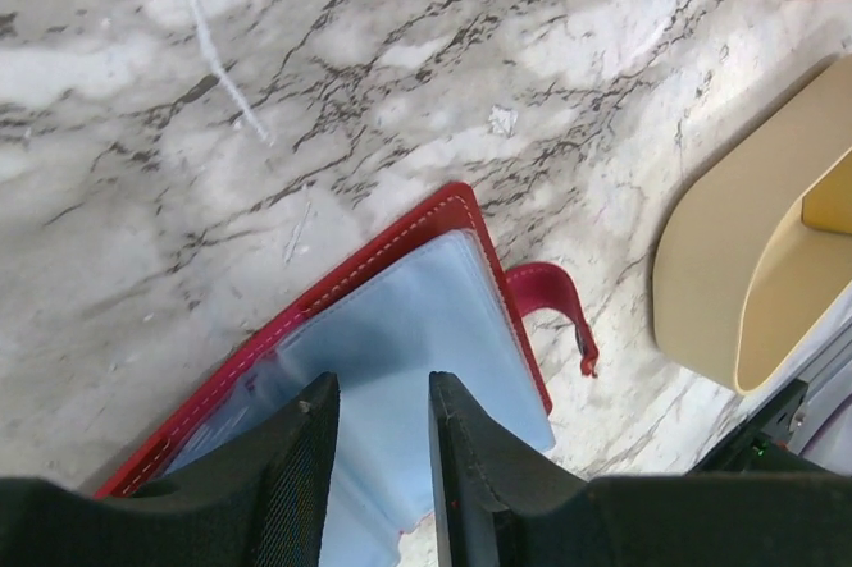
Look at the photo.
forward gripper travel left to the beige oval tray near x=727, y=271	6.3 cm
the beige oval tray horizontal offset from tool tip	Right by 12.7 cm
